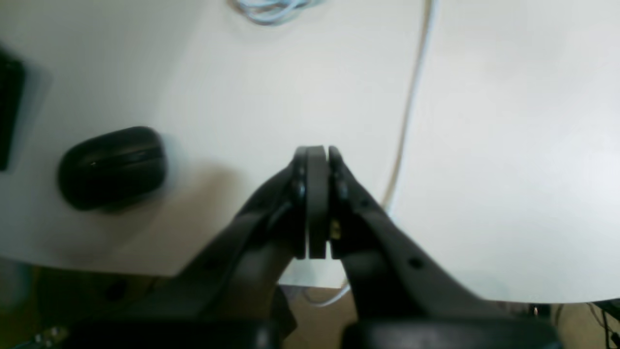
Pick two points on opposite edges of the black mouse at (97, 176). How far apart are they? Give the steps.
Physical span ~ 10.2 cm
Endpoints: (59, 188), (165, 155)
Apparent span = sqrt((165 - 59)**2 + (188 - 155)**2) = 111 px
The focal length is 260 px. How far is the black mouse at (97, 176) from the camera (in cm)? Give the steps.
Depth = focal length * physical span / apparent span = 260 * 10.2 / 111 = 23.9 cm
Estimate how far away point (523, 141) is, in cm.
17.6
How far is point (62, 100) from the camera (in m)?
0.299
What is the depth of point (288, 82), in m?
0.225
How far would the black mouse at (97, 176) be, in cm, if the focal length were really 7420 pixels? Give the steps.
Depth = focal length * physical span / apparent span = 7420 * 10.2 / 111 = 681.8 cm
